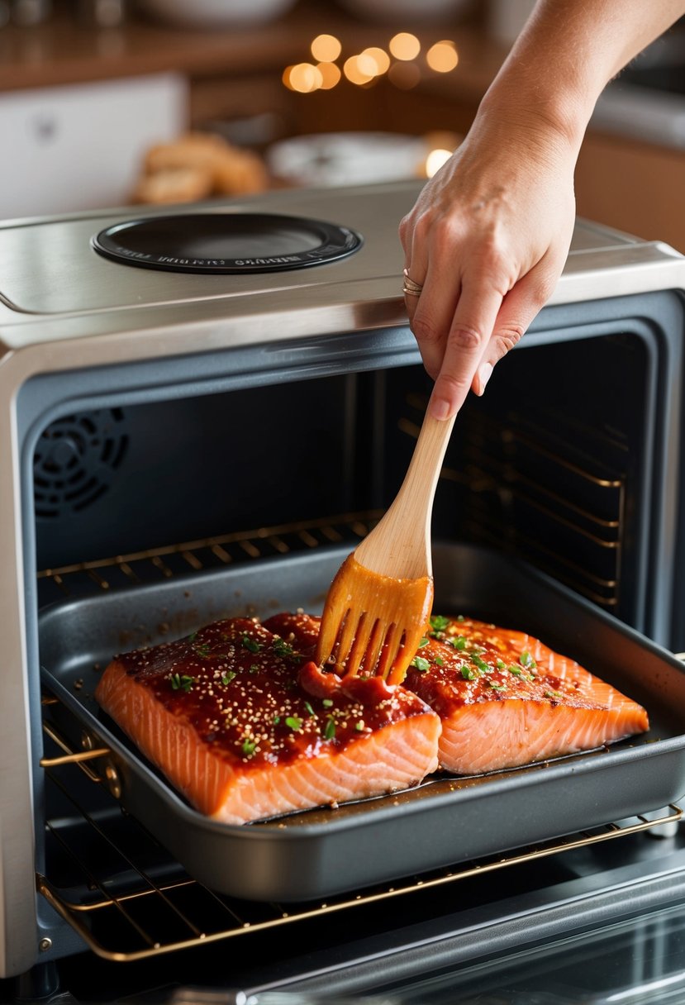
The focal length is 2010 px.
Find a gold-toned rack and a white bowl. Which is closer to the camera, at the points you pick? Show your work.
Gold-toned rack: pixel (222, 915), depth ≈ 116.6 cm
White bowl: pixel (346, 158), depth ≈ 252.8 cm
Depths: 116.6 < 252.8
Closer: gold-toned rack
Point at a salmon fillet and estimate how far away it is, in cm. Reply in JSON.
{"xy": [267, 721], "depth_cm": 112.9}
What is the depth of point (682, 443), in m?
1.242
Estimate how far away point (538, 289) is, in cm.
111.3
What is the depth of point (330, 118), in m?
3.290
